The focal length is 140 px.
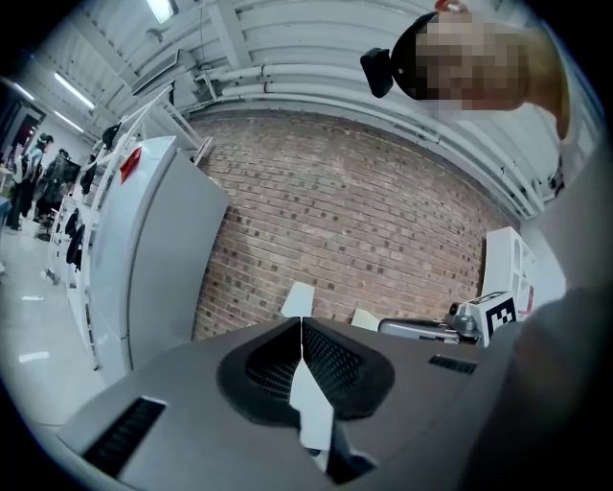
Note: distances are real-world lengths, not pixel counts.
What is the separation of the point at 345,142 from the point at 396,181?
512mm

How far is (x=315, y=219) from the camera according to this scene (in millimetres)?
929

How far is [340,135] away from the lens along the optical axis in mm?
1025

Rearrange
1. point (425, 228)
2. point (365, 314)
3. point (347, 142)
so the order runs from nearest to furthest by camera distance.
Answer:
1. point (365, 314)
2. point (425, 228)
3. point (347, 142)

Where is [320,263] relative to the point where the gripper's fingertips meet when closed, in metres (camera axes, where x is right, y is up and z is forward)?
(0.091, -0.062, 0.776)

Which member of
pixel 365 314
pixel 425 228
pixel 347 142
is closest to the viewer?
pixel 365 314

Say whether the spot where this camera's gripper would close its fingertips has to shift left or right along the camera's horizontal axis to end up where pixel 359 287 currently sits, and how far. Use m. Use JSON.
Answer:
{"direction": "right", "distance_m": 0.336}

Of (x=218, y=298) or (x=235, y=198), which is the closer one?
(x=218, y=298)

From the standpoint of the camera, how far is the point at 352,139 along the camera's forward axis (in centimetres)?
101.3

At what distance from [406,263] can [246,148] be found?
1536 mm

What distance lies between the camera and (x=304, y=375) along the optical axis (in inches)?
20.68

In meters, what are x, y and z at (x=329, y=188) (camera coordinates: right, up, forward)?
(0.170, 0.390, 0.955)

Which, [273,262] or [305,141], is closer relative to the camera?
[273,262]

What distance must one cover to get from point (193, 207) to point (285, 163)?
28.03 inches

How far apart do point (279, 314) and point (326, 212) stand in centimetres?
72.2

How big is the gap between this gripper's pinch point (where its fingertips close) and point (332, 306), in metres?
0.821

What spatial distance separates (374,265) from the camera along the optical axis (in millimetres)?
865

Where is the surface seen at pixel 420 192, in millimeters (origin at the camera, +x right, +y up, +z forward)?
(913, 412, 918)

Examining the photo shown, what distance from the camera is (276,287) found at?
0.881 m

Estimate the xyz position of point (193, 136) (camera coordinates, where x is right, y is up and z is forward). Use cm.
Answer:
(-95.1, 93.3, 88.8)

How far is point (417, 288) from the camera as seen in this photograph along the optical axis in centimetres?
82.5

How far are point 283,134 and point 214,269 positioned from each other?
1.219 metres

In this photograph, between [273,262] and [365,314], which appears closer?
[365,314]

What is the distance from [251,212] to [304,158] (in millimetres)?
566

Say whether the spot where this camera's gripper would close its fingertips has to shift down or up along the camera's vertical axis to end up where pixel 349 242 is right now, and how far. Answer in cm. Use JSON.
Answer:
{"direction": "up", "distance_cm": 7.0}

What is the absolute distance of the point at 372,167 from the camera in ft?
3.165

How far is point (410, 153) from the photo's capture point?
0.973m
